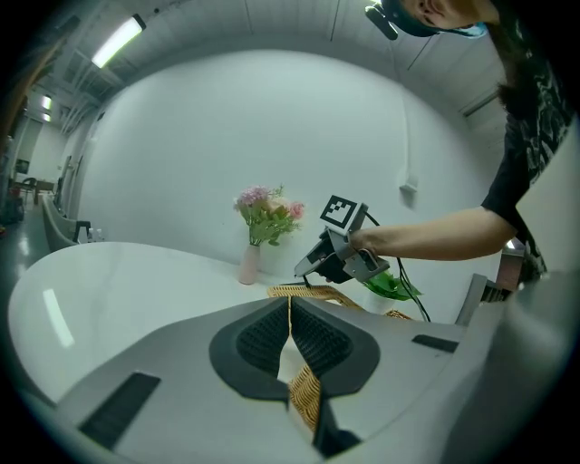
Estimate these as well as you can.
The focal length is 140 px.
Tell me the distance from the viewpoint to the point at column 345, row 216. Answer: 8.9 in
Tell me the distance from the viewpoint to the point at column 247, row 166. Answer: 21.7 in
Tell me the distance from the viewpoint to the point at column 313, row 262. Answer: 10.5 in
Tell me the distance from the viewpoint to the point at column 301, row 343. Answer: 3.4 in
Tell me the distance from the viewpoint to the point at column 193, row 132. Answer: 21.7 in
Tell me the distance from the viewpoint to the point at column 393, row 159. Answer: 21.7 in
